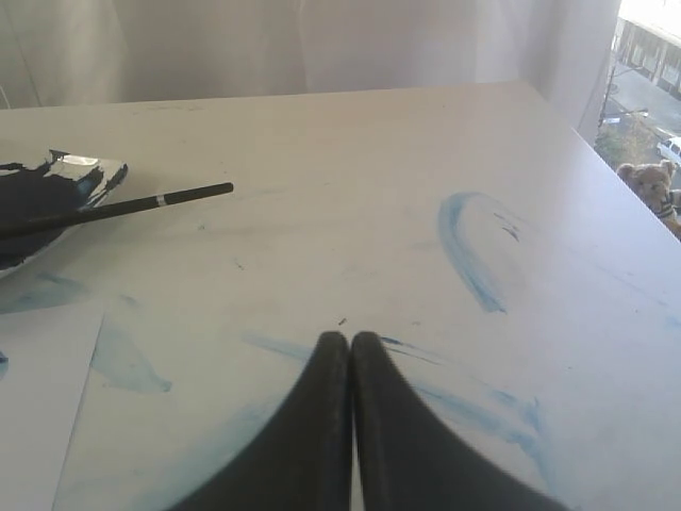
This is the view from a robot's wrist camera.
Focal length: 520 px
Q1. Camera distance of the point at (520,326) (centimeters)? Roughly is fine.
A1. 35

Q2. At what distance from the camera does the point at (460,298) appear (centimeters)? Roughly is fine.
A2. 37

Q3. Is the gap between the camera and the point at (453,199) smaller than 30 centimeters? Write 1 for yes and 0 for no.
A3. 0

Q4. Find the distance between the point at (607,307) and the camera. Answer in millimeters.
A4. 359

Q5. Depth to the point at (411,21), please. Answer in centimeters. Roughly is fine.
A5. 75

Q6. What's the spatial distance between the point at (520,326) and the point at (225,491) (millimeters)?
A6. 314

